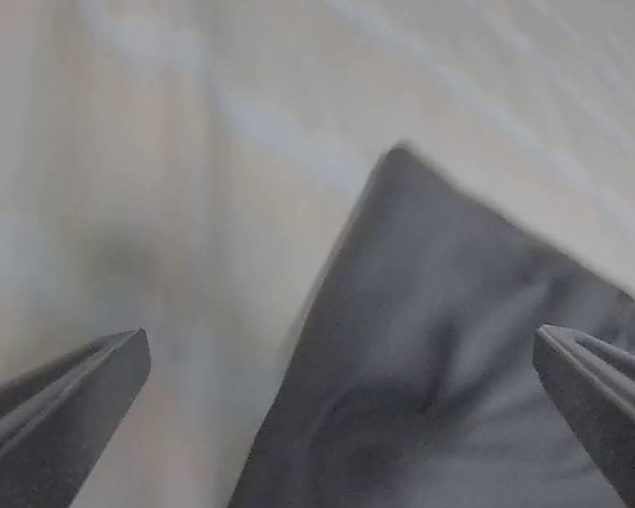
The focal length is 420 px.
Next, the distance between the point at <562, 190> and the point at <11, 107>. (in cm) About 26.7 cm.
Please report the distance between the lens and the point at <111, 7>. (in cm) About 11.8 cm.
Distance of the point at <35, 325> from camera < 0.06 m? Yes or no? No.
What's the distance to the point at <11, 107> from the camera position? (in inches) About 4.0 in.
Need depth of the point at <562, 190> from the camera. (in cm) About 22.6 cm.
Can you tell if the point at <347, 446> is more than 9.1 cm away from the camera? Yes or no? Yes.
